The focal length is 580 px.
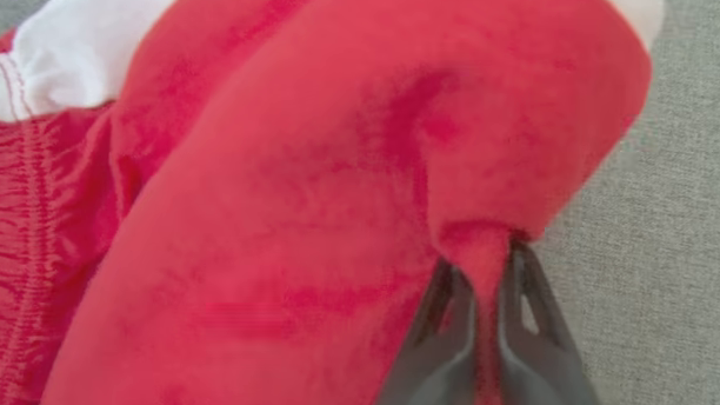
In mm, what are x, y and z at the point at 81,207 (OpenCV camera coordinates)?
(-64, 1, 155)

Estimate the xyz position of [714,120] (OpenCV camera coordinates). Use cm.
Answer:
(12.3, -2.9, 18.2)

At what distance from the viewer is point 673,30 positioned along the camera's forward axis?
19.6cm

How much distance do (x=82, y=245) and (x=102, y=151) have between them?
2.3cm

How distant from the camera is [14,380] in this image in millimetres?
156

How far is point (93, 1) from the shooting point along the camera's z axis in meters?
0.149

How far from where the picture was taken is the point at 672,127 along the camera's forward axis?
0.184 m

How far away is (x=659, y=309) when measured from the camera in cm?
16.8

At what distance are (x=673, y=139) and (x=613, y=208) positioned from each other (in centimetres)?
3.5

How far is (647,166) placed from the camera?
0.594 ft

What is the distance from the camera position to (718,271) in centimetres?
16.8

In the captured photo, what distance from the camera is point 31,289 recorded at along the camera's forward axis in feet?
0.511

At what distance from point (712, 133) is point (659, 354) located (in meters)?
0.080

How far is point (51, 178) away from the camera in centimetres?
15.4

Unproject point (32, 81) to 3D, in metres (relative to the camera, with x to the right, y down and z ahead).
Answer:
(-0.075, -0.028, 0.155)
